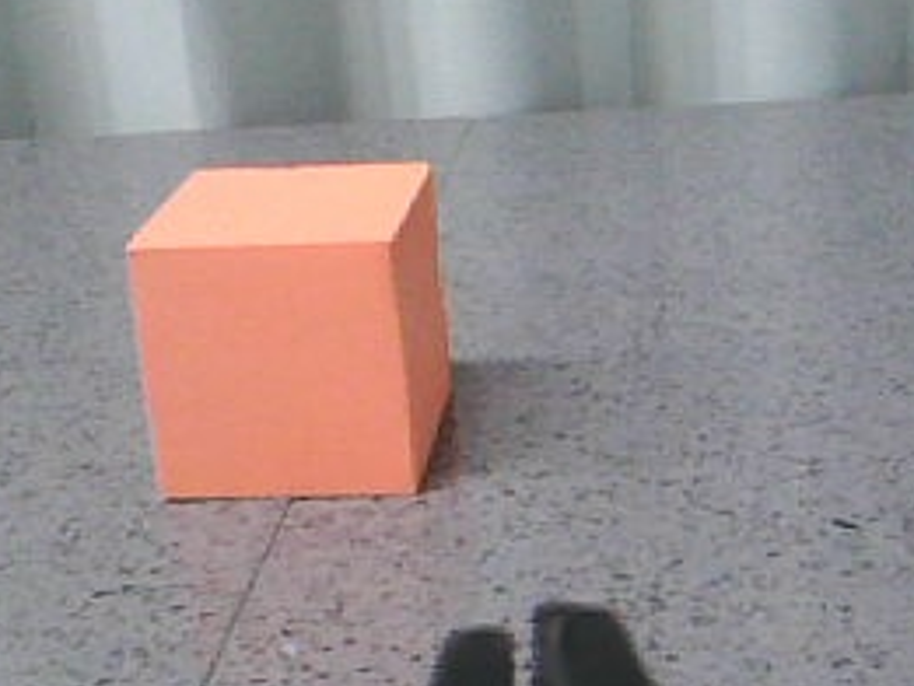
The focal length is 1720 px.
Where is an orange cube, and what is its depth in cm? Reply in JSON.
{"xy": [285, 281], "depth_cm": 37.9}
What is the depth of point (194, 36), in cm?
70.8
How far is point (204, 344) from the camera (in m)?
0.386
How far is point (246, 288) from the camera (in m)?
0.381
